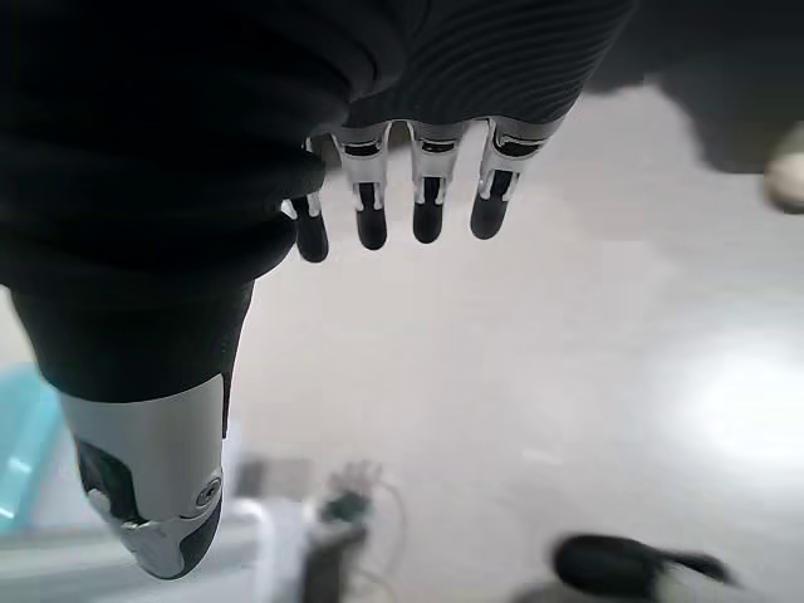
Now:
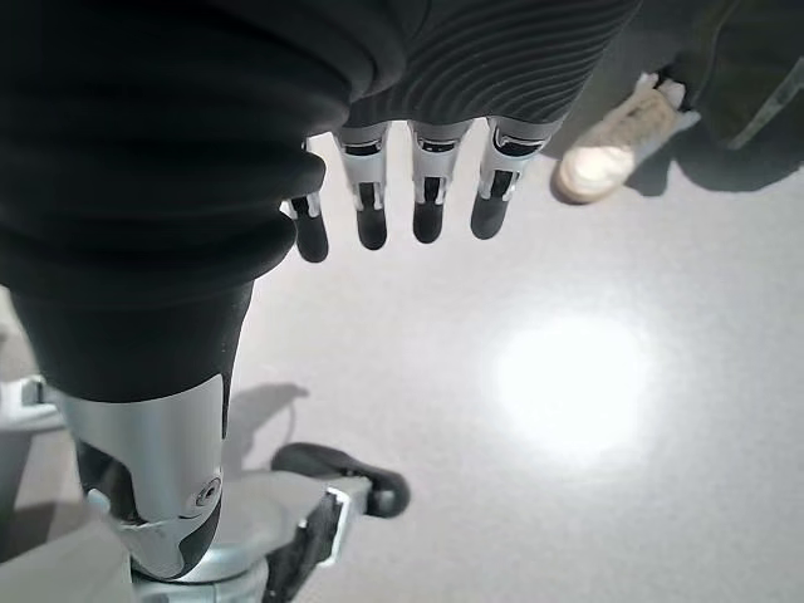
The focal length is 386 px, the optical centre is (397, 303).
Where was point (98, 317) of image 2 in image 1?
on the gripper
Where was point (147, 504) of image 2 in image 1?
on the gripper
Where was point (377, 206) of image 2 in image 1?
on the gripper
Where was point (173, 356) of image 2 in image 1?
on the gripper
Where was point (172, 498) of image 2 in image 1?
on the gripper
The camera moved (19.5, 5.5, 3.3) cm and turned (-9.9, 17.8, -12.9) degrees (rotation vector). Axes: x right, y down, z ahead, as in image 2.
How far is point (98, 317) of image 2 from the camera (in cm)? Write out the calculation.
Same point in image 1: it moves with the camera, so can't triangulate
Depth ≈ 6.0 cm
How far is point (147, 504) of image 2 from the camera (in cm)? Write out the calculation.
Same point in image 1: it moves with the camera, so can't triangulate
Depth ≈ 8.7 cm
